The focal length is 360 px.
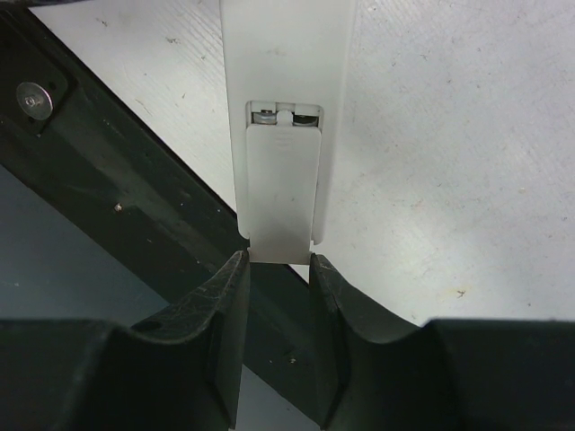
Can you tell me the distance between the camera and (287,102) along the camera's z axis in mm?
113

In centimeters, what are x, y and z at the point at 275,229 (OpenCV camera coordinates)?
(-0.4, 0.6, 14.7)

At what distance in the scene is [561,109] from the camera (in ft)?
0.784

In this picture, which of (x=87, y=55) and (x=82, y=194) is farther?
(x=82, y=194)

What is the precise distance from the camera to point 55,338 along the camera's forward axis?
32 millimetres

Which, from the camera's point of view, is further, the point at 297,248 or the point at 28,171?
the point at 28,171

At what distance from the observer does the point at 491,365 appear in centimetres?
3.1

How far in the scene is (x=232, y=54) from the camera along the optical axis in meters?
0.104

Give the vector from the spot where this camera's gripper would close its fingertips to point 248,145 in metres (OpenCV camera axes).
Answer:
(-0.010, -0.043, -0.026)

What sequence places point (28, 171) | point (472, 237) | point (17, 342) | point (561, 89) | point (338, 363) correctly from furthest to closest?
point (28, 171)
point (472, 237)
point (561, 89)
point (338, 363)
point (17, 342)

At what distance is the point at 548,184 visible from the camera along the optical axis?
26.4cm

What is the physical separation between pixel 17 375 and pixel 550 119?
308mm

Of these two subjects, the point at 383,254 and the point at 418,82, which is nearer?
the point at 418,82

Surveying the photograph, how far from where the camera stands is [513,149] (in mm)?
256

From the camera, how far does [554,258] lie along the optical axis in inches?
11.49

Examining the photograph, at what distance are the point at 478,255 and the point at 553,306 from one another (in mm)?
91

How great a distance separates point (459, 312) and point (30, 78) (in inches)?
16.56

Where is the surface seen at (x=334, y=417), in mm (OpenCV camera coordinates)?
(11, 44, 75)

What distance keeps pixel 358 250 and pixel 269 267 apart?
86mm

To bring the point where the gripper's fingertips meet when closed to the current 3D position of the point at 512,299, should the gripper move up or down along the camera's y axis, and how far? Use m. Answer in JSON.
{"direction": "down", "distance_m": 0.058}

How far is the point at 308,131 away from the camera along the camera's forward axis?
0.118 meters

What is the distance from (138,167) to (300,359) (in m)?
0.262

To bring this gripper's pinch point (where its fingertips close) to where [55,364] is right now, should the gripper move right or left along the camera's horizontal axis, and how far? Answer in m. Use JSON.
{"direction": "left", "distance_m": 0.017}

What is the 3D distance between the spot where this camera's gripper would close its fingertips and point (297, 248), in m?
0.009

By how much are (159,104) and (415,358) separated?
0.287 m

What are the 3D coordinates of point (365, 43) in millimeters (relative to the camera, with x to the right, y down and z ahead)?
(54, -116, 238)

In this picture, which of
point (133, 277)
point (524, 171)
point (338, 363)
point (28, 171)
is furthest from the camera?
point (133, 277)
